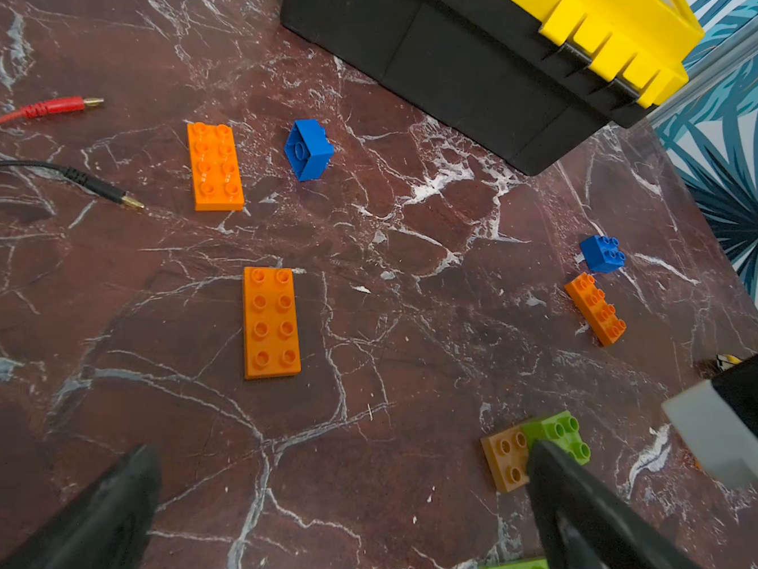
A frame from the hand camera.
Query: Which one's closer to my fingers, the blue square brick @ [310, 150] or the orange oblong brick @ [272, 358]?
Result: the orange oblong brick
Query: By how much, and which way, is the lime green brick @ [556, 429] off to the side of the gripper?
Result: right: 14.9 cm
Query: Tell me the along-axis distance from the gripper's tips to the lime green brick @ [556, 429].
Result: roughly 11.8 cm
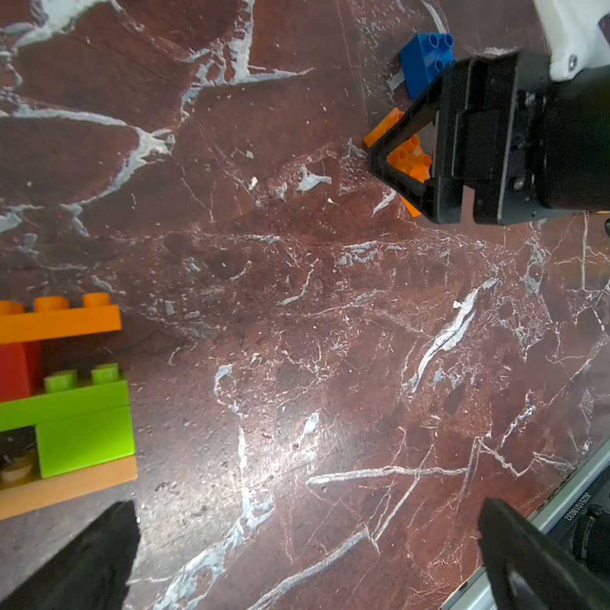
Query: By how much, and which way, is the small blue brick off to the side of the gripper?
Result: right: 8.5 cm
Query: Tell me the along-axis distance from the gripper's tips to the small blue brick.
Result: roughly 23.8 cm
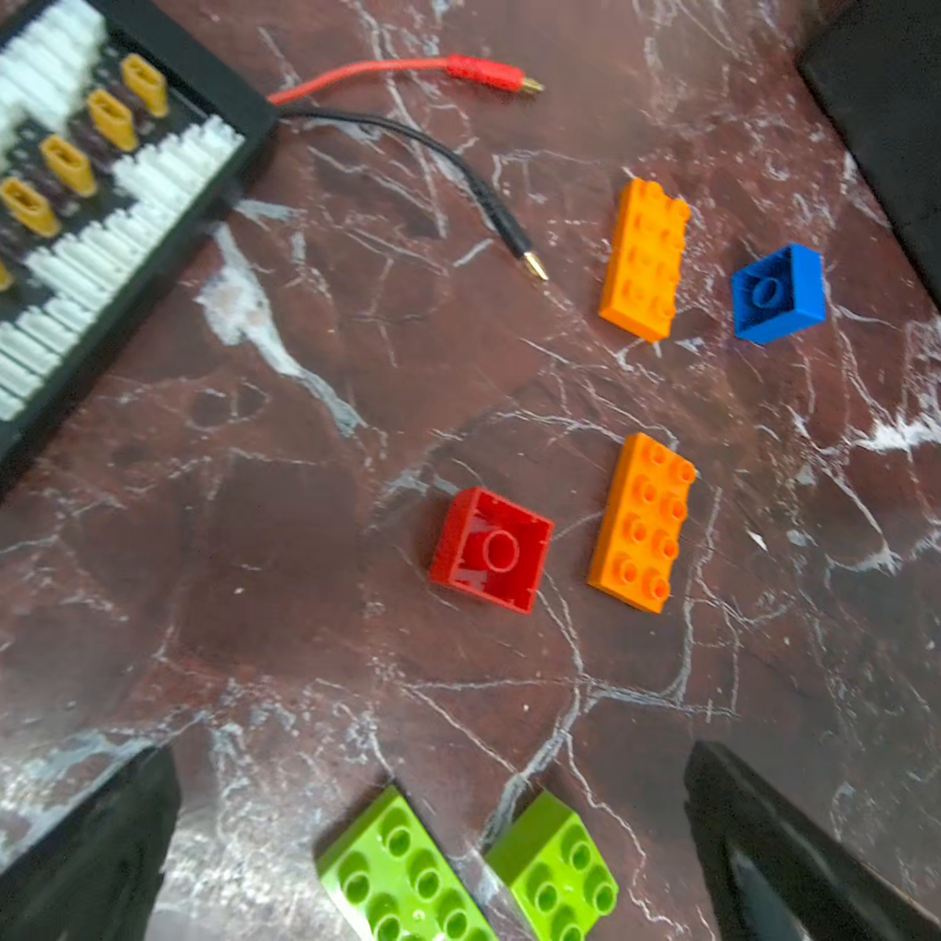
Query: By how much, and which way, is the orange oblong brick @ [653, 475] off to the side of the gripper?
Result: right: 9.5 cm
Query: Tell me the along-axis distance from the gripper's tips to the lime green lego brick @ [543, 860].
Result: roughly 3.8 cm
